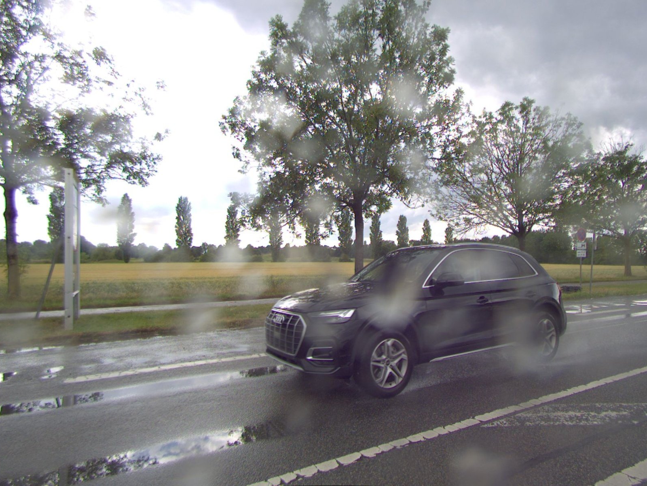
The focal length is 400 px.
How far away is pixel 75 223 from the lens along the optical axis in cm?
1006

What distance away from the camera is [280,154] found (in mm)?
14660

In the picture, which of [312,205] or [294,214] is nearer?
[312,205]

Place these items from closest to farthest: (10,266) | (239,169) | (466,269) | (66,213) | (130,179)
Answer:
(466,269) → (66,213) → (10,266) → (130,179) → (239,169)

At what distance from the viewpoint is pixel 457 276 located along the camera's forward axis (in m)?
5.22

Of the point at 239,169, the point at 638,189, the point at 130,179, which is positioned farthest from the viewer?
the point at 638,189

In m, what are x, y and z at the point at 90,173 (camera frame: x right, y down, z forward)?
(-10.19, -2.93, 17.75)

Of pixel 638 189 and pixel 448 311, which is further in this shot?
pixel 638 189

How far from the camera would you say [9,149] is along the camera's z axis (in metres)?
13.4

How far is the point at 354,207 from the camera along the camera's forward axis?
20.7 m

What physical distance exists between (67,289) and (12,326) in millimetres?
1652

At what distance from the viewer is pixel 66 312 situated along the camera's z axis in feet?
28.0

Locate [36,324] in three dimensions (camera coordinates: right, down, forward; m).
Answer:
(-6.37, 1.74, 9.00)

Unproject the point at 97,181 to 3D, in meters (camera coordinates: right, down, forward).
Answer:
(-9.96, -2.60, 17.85)

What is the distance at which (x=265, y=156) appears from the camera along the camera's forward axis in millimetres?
16420

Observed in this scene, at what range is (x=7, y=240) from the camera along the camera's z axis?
13.6 m

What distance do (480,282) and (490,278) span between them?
0.22m

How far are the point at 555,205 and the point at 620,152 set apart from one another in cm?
1272

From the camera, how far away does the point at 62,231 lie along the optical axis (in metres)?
8.35

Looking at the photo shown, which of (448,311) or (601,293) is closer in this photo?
(448,311)

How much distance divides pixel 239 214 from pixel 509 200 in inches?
751

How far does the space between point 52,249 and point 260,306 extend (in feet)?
18.0

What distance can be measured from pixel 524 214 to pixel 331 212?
11.7 metres
